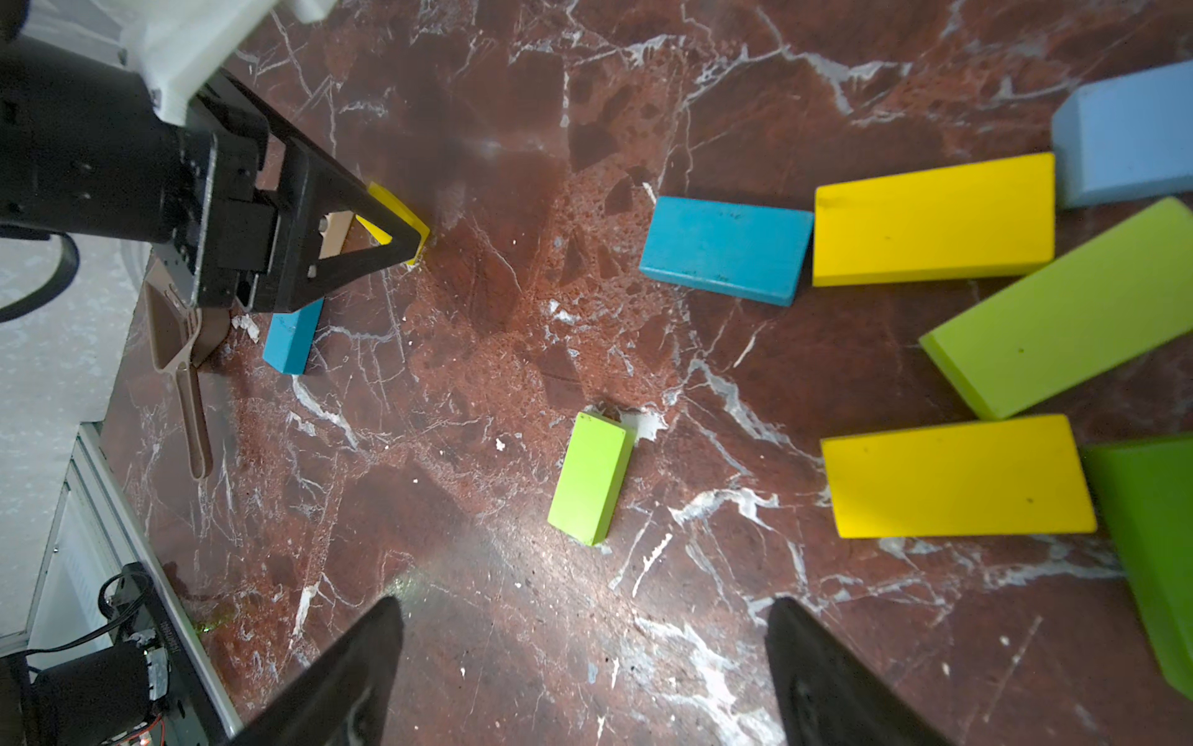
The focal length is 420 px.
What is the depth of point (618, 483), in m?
0.184
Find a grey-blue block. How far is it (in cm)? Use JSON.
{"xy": [292, 327], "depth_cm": 28.7}
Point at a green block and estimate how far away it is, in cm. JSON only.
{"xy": [1013, 371], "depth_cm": 12.2}
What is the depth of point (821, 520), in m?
0.154
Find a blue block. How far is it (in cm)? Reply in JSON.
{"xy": [718, 247], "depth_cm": 16.2}
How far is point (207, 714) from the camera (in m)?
0.320
